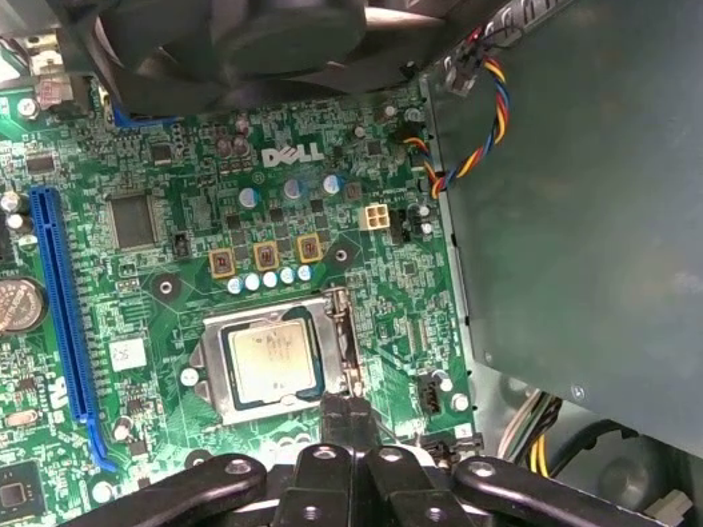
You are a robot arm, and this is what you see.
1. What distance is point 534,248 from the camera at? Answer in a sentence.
Point 534,248 sits about 0.197 m away.
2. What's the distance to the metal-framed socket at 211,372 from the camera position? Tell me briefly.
Close to 0.217 m.
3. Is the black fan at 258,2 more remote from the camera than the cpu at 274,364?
no
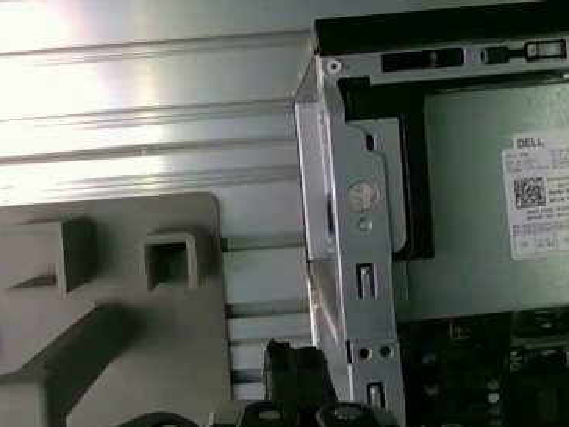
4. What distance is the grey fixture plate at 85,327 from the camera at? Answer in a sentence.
The grey fixture plate at 85,327 sits about 0.312 m away.
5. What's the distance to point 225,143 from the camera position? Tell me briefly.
Close to 0.366 m.
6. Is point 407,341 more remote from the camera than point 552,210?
yes
